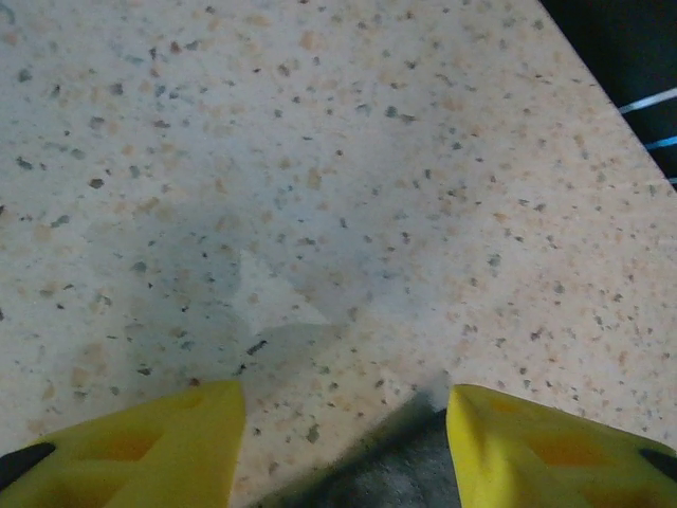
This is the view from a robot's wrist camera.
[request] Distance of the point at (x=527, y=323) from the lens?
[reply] 12.5 centimeters
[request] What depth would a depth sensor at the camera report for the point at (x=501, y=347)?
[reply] 12.1 centimeters
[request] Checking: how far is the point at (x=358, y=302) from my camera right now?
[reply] 10.5 centimeters
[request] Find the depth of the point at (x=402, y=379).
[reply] 10.9 centimeters
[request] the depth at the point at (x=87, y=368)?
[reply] 8.4 centimeters
